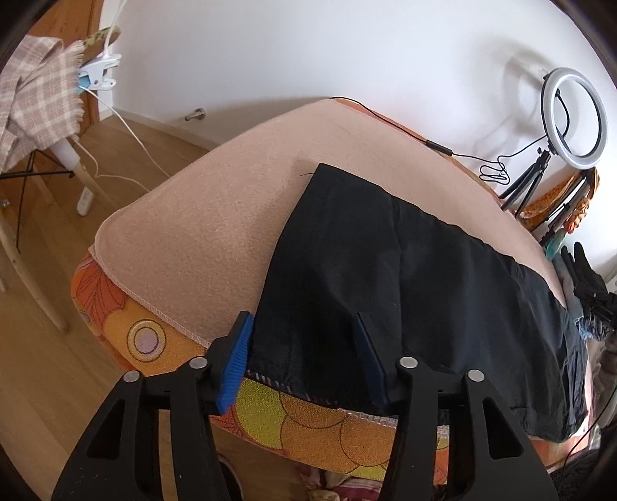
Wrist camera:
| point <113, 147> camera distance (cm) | 61 |
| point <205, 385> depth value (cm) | 7 |
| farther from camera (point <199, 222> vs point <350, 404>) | point <199, 222> |
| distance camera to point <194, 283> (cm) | 12 |
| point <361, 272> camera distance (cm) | 15 |
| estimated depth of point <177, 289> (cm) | 12 |
